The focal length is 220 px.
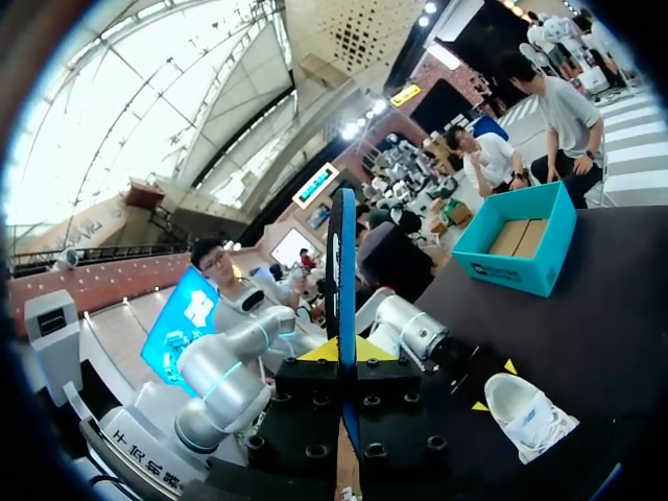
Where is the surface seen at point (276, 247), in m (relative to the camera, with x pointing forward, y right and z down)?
(7.235, -2.479, -0.306)

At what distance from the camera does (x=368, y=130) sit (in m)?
5.990

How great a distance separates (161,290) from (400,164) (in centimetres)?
535.1

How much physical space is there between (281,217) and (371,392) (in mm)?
7755

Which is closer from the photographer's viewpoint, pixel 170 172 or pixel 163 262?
pixel 163 262

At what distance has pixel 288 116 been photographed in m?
5.661

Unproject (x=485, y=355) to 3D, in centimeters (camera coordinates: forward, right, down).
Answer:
(36.8, 29.3, 21.0)

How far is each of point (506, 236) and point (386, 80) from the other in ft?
21.892

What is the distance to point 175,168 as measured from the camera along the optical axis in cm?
388.5

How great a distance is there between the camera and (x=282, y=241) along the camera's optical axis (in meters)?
7.195

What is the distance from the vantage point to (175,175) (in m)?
4.027

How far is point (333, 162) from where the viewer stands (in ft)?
22.134

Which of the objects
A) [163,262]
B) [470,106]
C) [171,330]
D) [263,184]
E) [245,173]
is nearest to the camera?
[171,330]

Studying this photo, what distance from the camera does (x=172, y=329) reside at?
1.169 metres

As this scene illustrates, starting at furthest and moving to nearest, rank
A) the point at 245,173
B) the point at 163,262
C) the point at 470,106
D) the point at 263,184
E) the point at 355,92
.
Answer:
the point at 263,184, the point at 245,173, the point at 355,92, the point at 470,106, the point at 163,262

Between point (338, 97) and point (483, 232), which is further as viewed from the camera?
point (338, 97)

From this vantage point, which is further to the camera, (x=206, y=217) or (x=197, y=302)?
(x=206, y=217)

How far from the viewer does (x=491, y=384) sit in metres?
0.283

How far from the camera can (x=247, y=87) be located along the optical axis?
380.3 centimetres

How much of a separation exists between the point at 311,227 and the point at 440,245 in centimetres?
506.8

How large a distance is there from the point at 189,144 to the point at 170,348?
503.1 cm

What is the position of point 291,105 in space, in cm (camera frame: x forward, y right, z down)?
(542.8, -174.5, -463.0)

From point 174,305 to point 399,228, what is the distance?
190.8 cm
